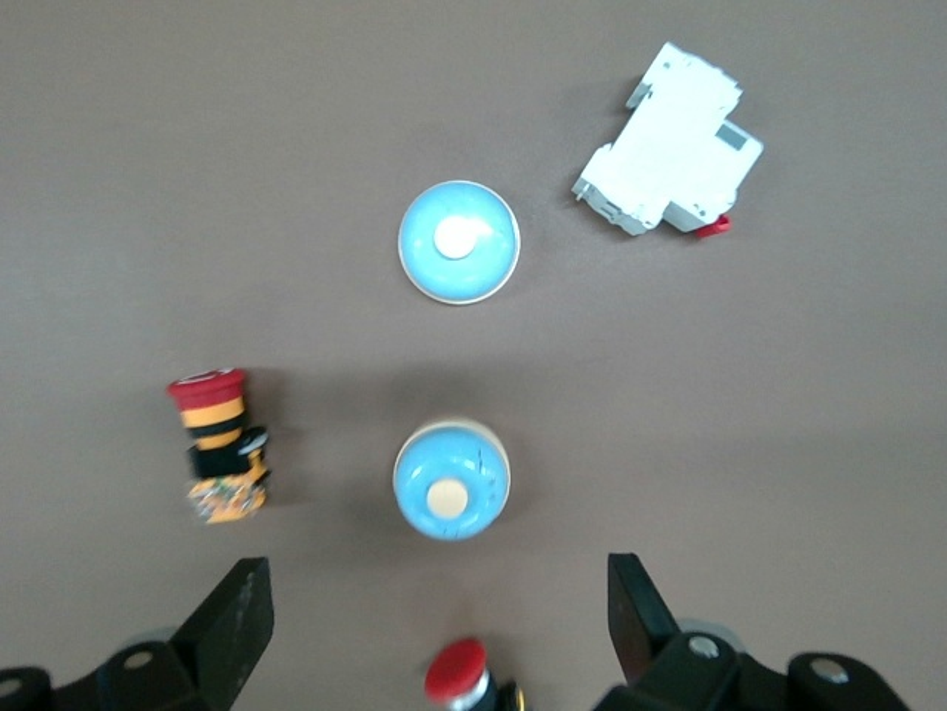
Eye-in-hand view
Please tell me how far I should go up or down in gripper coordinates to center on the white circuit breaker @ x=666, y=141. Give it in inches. 5.8in up.
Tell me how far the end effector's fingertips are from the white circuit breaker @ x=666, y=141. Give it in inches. 8.6in.
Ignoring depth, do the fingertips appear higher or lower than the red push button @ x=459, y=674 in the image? Higher.
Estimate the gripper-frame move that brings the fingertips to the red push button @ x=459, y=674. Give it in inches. 0.1in right, 5.0in down, 5.1in forward.
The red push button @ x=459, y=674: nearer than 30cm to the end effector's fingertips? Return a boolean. True
